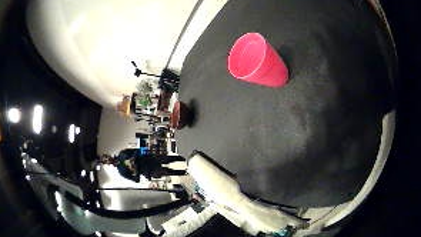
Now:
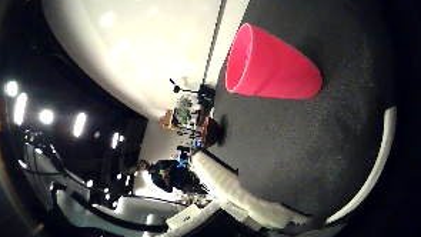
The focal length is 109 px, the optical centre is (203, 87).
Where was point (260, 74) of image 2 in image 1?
[262, 71]
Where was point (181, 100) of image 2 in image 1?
[142, 85]
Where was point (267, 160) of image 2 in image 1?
[245, 132]
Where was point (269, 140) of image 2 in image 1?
[245, 117]
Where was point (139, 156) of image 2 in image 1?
[97, 148]
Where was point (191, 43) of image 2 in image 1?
[162, 26]
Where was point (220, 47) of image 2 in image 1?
[189, 36]
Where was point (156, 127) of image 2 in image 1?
[110, 115]
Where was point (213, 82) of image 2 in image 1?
[176, 67]
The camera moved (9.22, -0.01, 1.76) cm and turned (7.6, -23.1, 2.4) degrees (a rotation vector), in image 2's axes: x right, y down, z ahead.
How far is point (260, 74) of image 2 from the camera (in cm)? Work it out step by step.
Same point in image 1: (262, 71)
Lens distortion: too large to triangulate
Depth by eye: about 8.9 cm
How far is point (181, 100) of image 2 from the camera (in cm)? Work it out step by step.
Same point in image 1: (142, 85)
Lens distortion: too large to triangulate
Depth by eye: about 179.6 cm
